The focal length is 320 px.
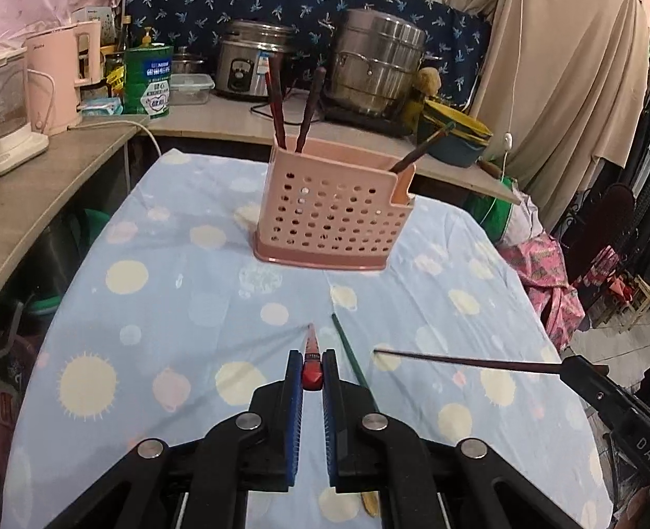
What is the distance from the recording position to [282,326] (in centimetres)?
32.8

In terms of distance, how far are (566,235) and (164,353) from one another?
150.0cm

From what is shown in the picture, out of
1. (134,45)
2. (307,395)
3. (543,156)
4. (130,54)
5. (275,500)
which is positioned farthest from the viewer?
(543,156)

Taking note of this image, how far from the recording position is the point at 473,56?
98.3cm

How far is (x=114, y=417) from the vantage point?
0.20m

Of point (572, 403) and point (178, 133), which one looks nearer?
point (572, 403)

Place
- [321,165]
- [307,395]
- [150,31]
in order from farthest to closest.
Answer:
[150,31]
[321,165]
[307,395]

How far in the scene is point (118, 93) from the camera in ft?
2.28

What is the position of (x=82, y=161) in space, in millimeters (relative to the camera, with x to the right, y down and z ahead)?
(-400, -176, 401)

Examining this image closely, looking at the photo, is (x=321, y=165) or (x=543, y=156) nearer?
(x=321, y=165)

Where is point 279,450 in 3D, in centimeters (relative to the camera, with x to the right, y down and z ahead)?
(-1.1, 4.5, 6.8)

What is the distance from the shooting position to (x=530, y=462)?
0.852 ft

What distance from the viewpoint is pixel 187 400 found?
0.24 meters

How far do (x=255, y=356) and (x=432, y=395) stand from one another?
189mm

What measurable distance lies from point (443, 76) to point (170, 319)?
125.1 centimetres

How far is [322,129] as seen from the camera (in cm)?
80.7

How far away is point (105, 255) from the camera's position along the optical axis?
0.32 m

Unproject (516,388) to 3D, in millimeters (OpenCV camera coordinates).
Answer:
(248, 157, 338)

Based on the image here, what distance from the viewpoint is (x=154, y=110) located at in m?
0.63

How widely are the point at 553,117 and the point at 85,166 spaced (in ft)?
5.19

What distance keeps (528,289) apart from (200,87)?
1176 mm

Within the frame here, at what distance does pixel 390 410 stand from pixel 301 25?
123.1cm

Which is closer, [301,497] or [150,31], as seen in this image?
[301,497]
